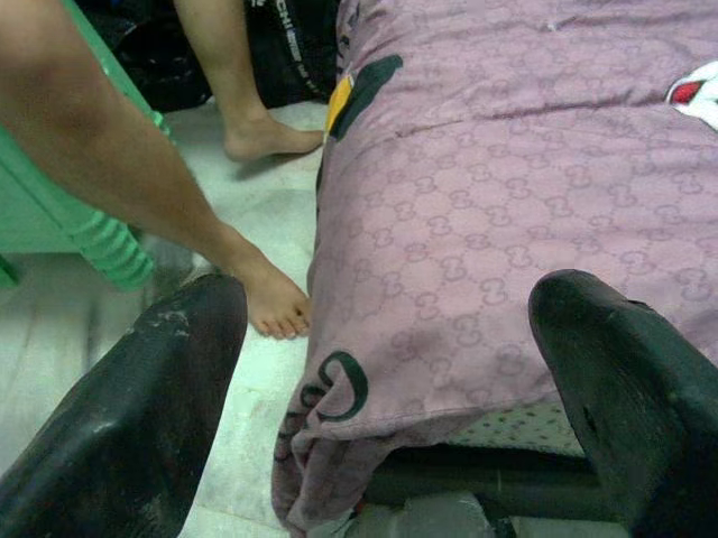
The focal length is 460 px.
1. Find the distance between the point at column 656, row 279 and the camera.
20.5 cm
2. What is the distance between the camera and the point at column 691, row 331?
19.5 cm
3. Camera-to-point at column 156, row 342 range?
6.7 cm
4. Depth estimate for the point at column 359, row 487, please.
37.4 cm
5. For this photo, is the point at column 536, row 110 or the point at column 598, row 225 closer to the camera?
The point at column 598, row 225
6. Estimate how far from the lens the point at column 622, row 164 is.
25.9 cm
7. What's the 3D distance the point at column 598, row 225 to the point at column 691, row 331?
6.5 cm
8. Could you work out the distance between the point at column 656, row 279 and the point at column 359, row 487?
27.7 cm
